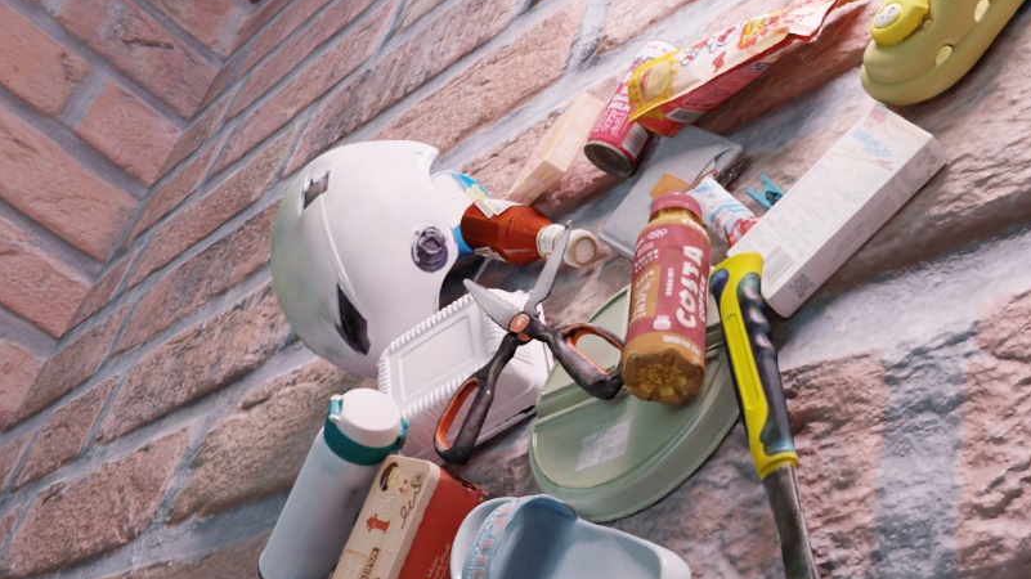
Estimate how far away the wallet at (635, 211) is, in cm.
102.2
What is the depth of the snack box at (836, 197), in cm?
84.6
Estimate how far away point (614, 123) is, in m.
1.117
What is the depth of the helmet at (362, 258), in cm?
120.6
